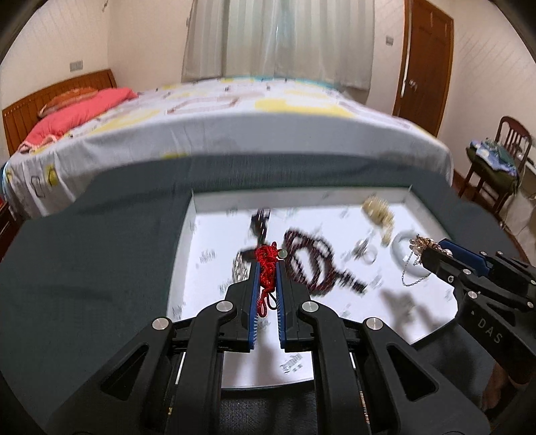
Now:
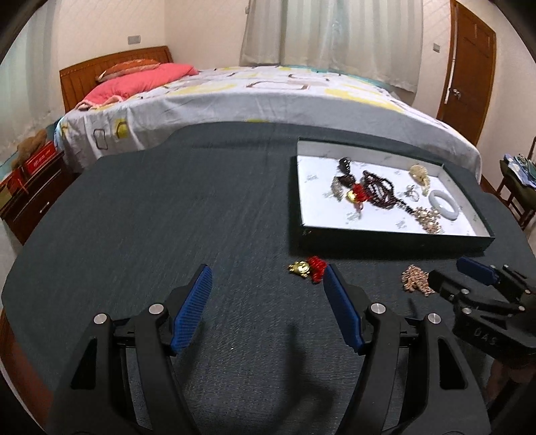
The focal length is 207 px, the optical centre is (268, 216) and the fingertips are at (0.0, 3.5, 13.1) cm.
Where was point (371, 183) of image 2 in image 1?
[296, 254]
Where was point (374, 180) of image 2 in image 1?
[304, 244]
